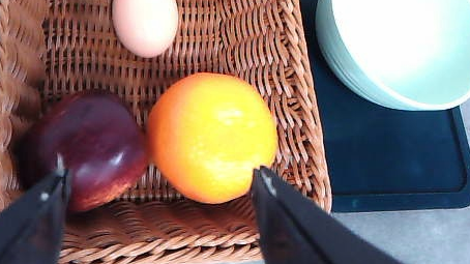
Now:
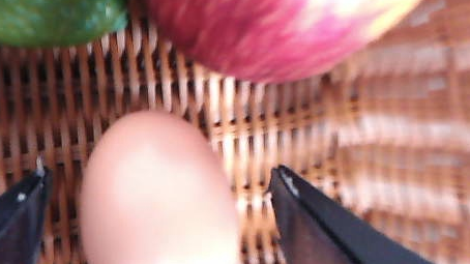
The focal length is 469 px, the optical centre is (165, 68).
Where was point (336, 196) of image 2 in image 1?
[221, 44]
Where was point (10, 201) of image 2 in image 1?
on the gripper
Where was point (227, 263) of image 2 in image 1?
[174, 20]
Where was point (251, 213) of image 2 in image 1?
[182, 44]
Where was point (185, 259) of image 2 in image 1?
[159, 9]
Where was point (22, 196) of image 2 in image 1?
on the gripper
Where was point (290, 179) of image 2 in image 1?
on the gripper
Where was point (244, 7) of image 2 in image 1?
out of view
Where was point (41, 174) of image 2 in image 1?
on the gripper
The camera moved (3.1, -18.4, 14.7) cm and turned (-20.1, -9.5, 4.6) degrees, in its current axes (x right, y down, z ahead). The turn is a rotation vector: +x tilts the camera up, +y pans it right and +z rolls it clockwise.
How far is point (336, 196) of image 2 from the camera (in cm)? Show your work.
In image 1: (221, 44)
Lens distortion: small
With the camera's turn undone = (221, 44) rotated by (20.1, 9.5, -4.6) degrees = (302, -144)
Parallax in y = -144 − 196 = -340 px
Pixels from centre = -144 − 68 = -212 px
Depth = (focal length × move down − pixels from centre × move ahead) ÷ parallax = (469 × (-18.4) − (-212) × 14.7) ÷ (-340) = (-8629.6 − (-3116.4)) ÷ (-340) = -5513.2 ÷ (-340) = 16.2 cm
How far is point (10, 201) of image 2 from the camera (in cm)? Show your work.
In image 1: it moves with the camera, so can't triangulate
Depth by eye ≈ 10.5 cm
